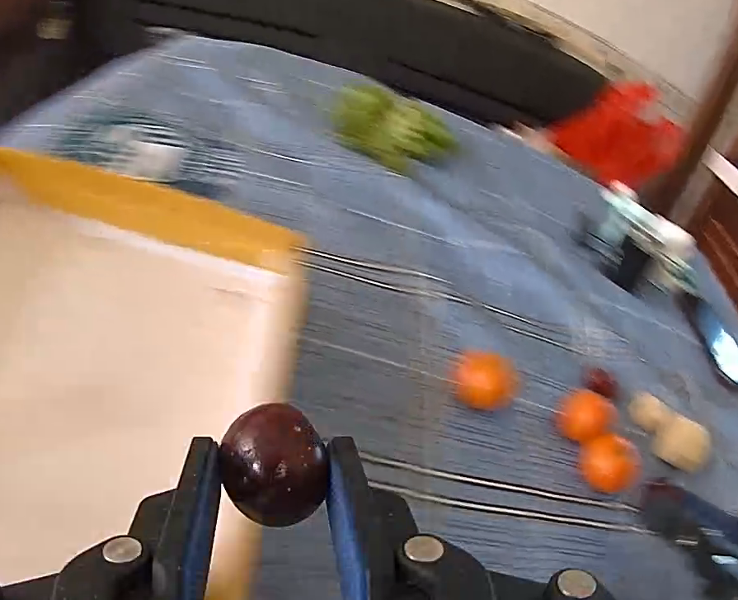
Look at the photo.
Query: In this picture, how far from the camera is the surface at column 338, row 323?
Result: 31.0 cm
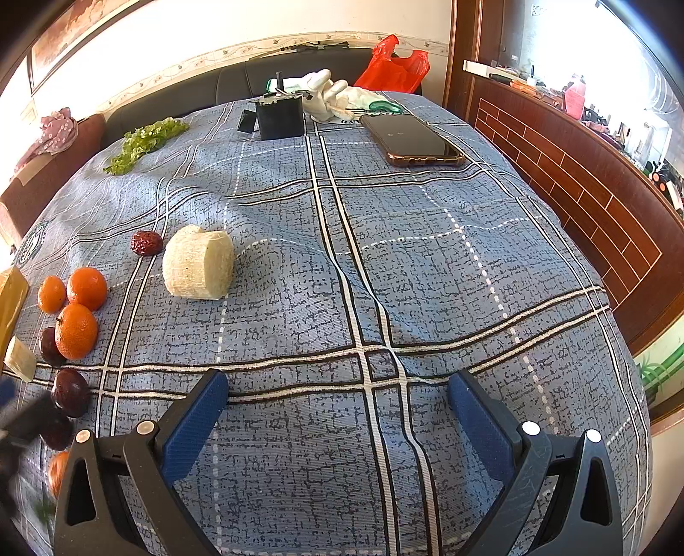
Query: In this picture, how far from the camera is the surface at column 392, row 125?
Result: 25.9 cm
